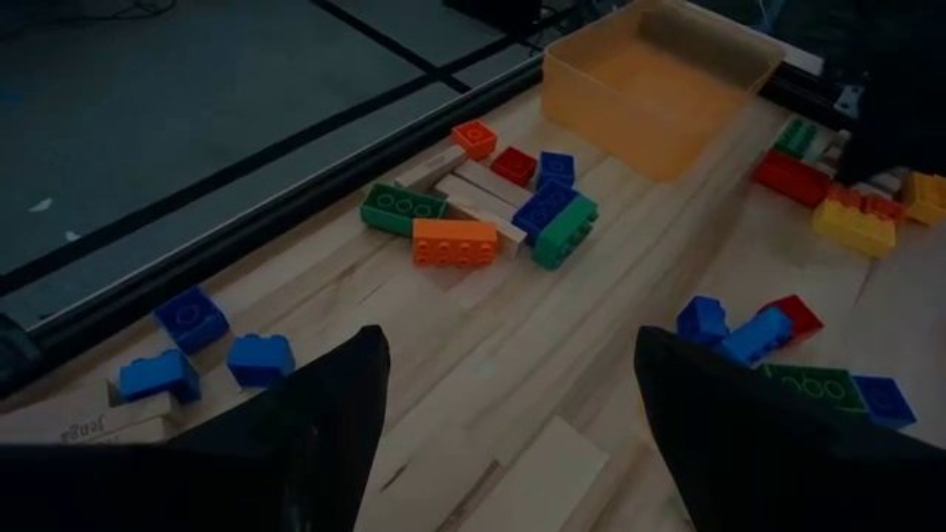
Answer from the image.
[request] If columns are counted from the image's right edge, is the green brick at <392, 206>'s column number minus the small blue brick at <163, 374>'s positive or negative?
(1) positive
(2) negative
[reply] (2)
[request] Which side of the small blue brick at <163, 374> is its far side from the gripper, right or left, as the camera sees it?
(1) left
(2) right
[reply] (1)
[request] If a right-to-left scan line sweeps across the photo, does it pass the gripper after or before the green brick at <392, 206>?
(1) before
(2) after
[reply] (1)
